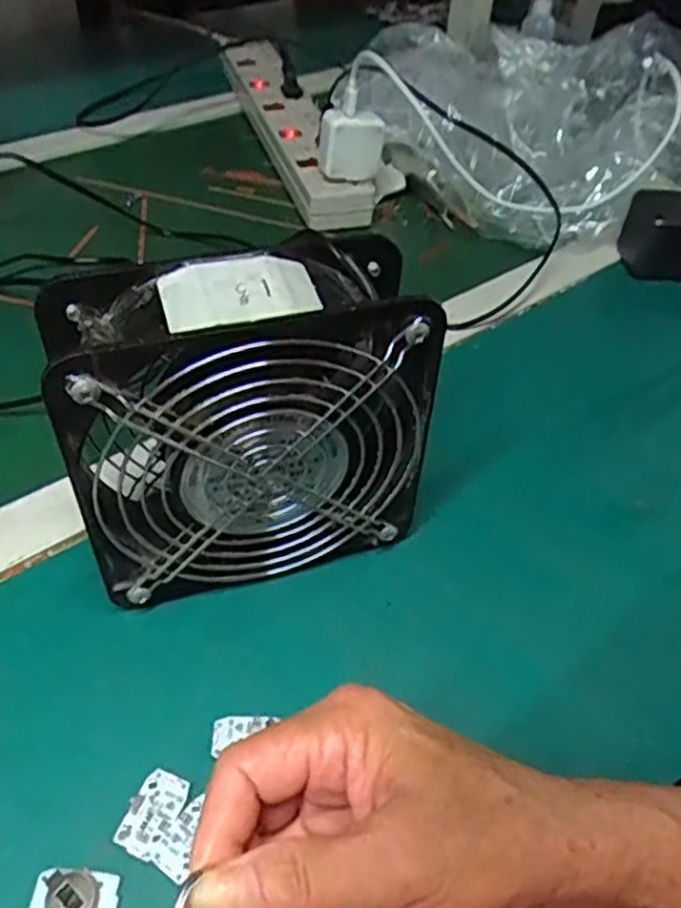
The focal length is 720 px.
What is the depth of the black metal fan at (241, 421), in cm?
31.6
